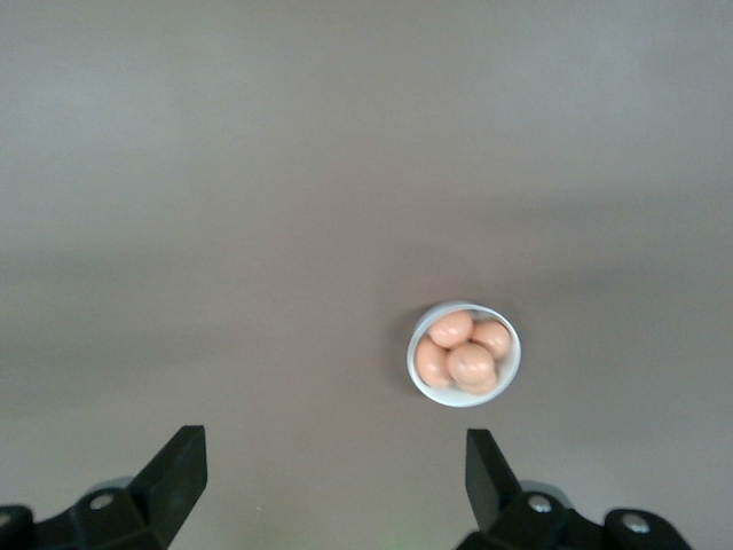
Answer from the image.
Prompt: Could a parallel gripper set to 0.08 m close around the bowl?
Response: No.

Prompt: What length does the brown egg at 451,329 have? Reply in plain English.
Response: Tip to tip, the brown egg at 451,329 measures about 0.047 m.

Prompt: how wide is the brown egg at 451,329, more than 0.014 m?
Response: Yes.

